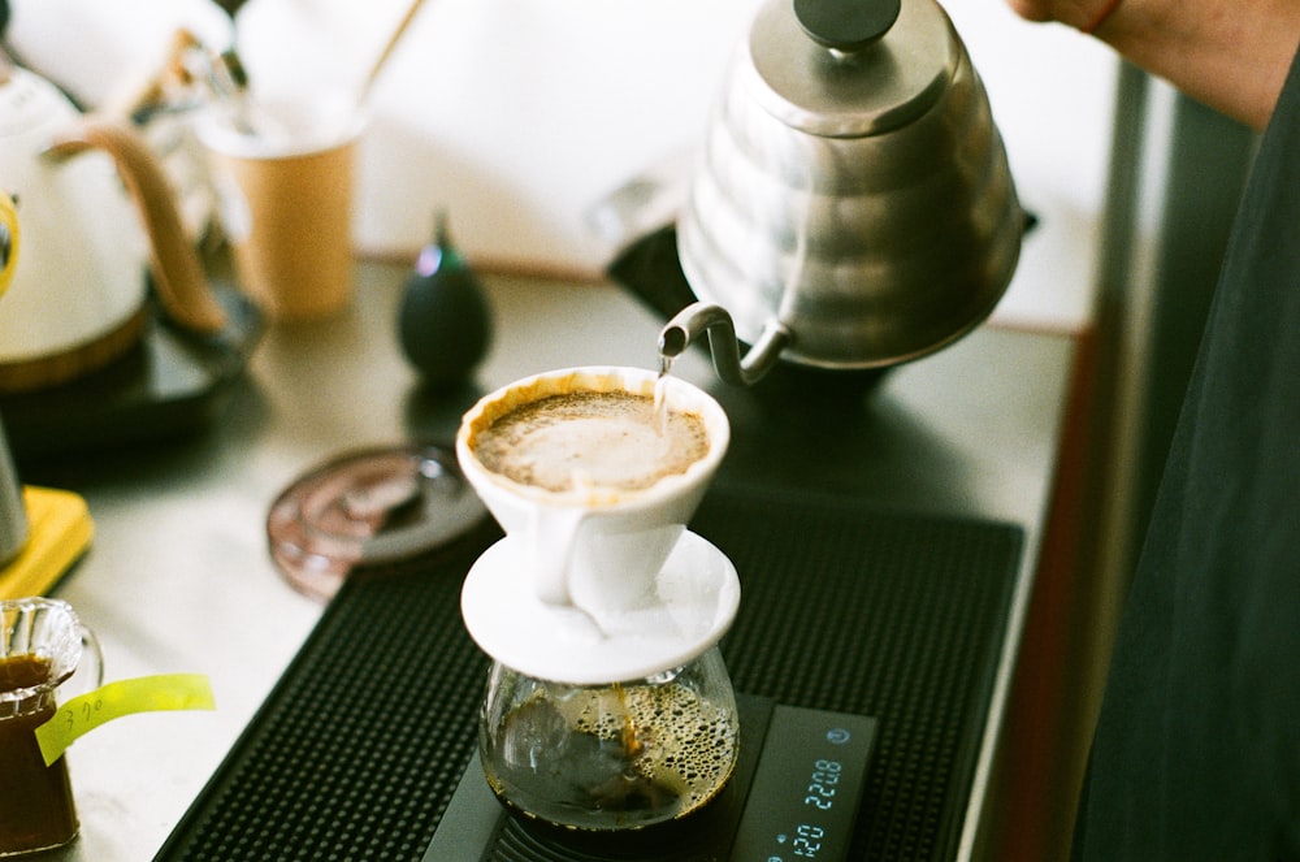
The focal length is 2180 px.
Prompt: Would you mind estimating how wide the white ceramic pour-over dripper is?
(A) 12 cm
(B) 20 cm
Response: A

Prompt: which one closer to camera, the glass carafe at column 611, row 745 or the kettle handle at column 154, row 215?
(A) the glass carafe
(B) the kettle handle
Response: A

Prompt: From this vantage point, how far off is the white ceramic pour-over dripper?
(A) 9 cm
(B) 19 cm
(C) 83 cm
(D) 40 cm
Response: C

